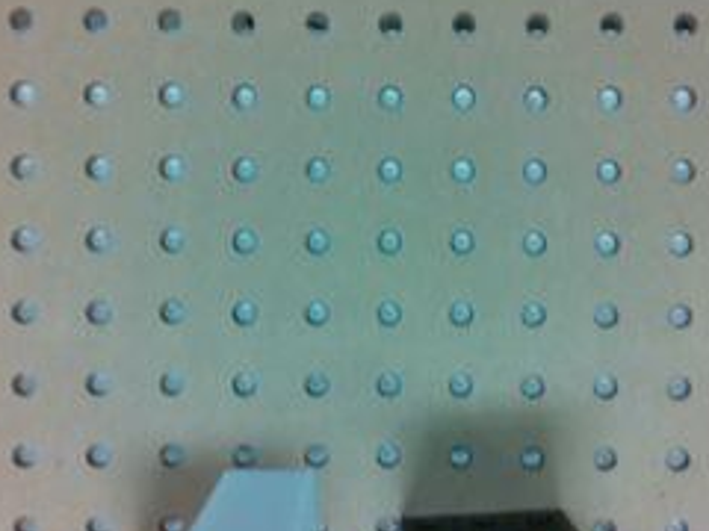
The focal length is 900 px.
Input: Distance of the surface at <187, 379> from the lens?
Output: About 32.0 cm from the camera.
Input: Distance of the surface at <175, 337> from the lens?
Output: About 31.9 cm from the camera.
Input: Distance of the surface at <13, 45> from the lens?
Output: About 31.6 cm from the camera.
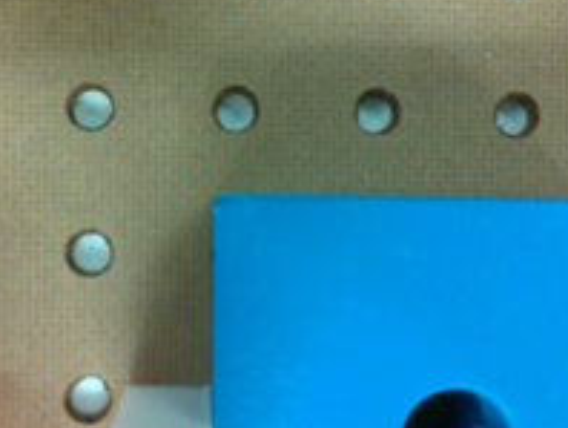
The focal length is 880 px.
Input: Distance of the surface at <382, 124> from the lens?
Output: About 16.1 cm from the camera.
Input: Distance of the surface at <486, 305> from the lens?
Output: About 12.9 cm from the camera.
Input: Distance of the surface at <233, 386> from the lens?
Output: About 12.4 cm from the camera.
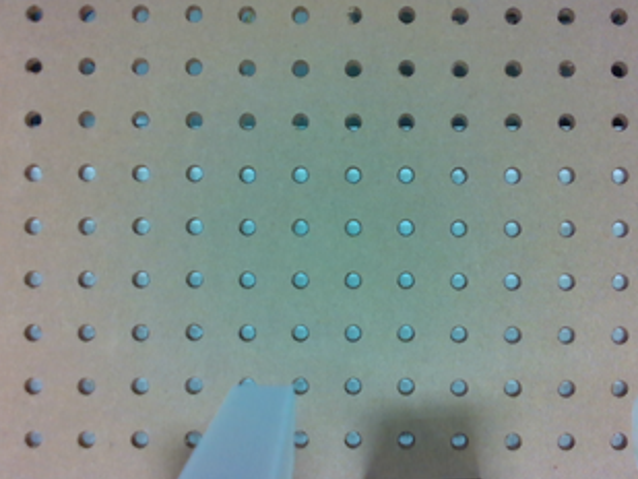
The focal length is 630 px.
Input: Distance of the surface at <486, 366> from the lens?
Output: About 30.4 cm from the camera.
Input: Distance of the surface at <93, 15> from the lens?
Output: About 30.8 cm from the camera.
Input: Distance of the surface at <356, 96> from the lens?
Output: About 30.4 cm from the camera.
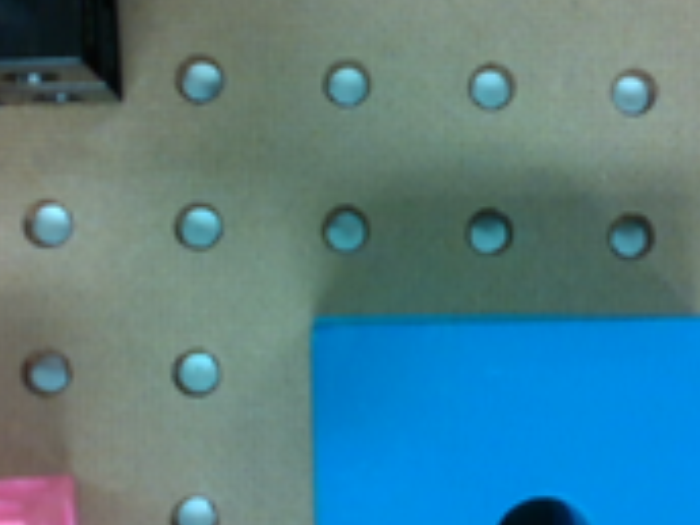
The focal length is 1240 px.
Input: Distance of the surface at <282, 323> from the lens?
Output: About 21.6 cm from the camera.
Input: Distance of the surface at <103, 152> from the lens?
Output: About 21.5 cm from the camera.
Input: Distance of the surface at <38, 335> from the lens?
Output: About 21.4 cm from the camera.
